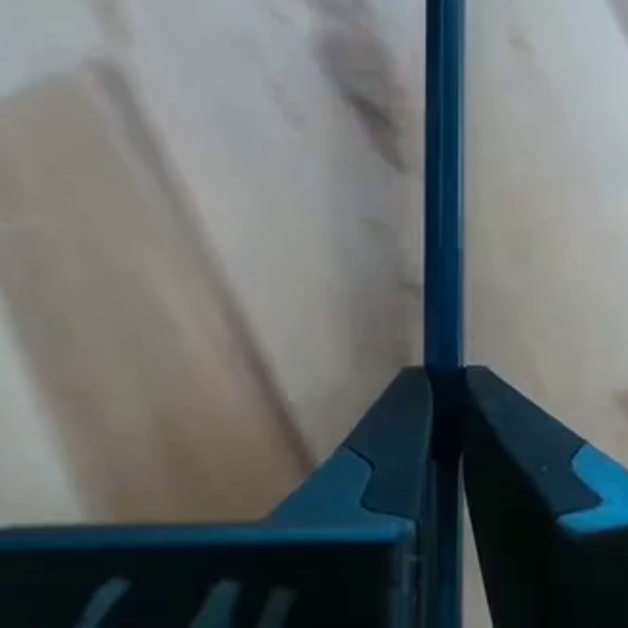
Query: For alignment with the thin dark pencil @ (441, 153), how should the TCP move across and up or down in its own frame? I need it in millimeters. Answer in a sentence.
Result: Relative to where the gripper currently aims, the thin dark pencil @ (441, 153) lies 1 millimeter left and 39 millimeters up.
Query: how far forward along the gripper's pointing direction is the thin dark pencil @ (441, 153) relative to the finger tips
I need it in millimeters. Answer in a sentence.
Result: Depth-wise, along the approach, the thin dark pencil @ (441, 153) lies in front of the fingers by 18 millimeters.
